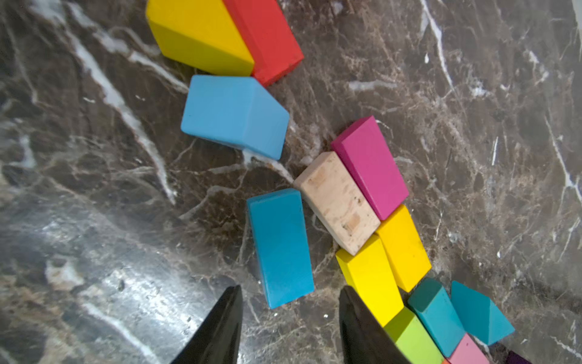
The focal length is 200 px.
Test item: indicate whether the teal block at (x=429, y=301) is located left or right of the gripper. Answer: right
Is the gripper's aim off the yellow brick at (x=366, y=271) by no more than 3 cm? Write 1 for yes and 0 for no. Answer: 0
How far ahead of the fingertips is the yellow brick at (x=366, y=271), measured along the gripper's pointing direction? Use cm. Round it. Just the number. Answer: 3
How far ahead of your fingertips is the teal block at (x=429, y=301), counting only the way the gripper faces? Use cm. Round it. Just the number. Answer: 4
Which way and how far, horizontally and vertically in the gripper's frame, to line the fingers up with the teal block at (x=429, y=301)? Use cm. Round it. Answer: 11 right, 7 down
